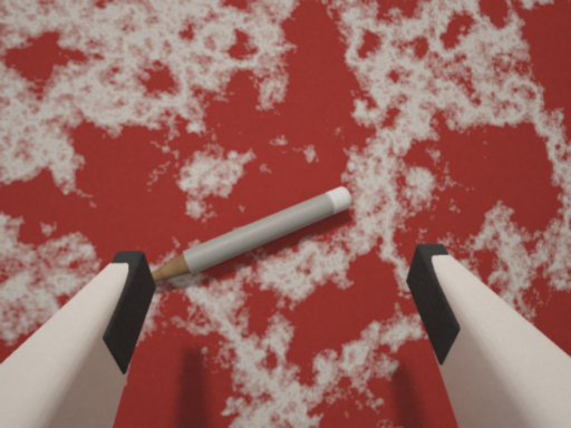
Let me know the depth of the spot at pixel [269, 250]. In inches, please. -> The spot at pixel [269, 250] sits about 6.1 inches away.
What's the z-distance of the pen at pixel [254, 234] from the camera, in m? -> The camera is 0.142 meters from the pen at pixel [254, 234].
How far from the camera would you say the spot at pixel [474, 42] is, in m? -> I'd say 0.183 meters.
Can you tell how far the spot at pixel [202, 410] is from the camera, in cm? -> Roughly 14.4 centimeters.
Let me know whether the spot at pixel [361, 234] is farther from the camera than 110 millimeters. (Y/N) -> Y.
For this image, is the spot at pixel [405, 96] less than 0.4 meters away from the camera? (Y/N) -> Y.
